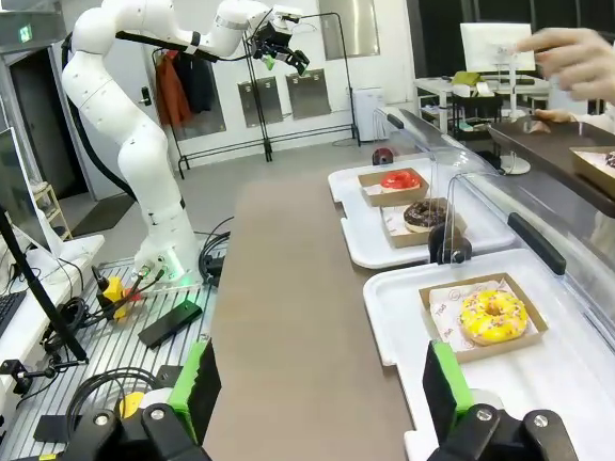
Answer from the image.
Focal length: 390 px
Input: 0.4 meters: is point <348, 268> farther than that from the camera? True or false?
Output: True.
Input: What depth would a depth sensor at the camera report for point <407, 72>?
Output: Estimated at 4.088 meters.
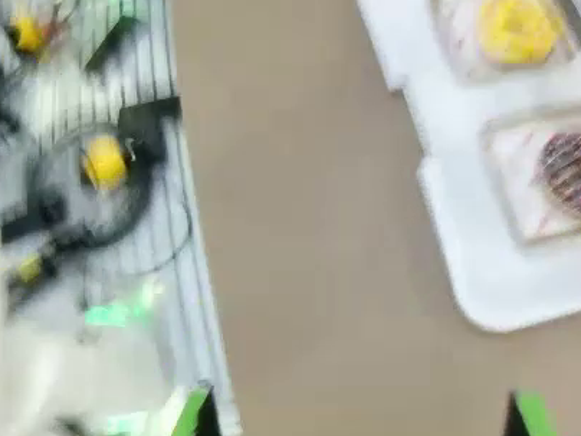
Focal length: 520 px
Input: 2.1 meters: is point <74, 89> farther than that from the camera? True or false?
Output: False.
Input: What depth would a depth sensor at the camera report for point <84, 369>?
Output: Estimated at 0.508 meters.
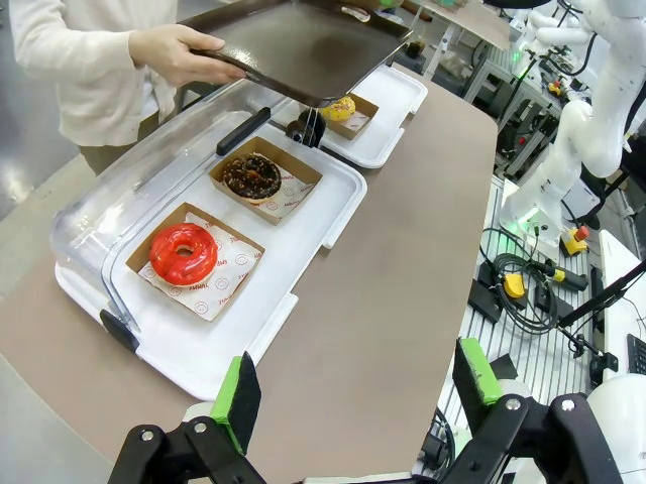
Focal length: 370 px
Input: 0.3 meters: is point <98, 470> farther than that from the camera? True or false?
Output: True.
Input: What depth would a depth sensor at the camera report for point <560, 132>?
Output: Estimated at 0.821 meters.
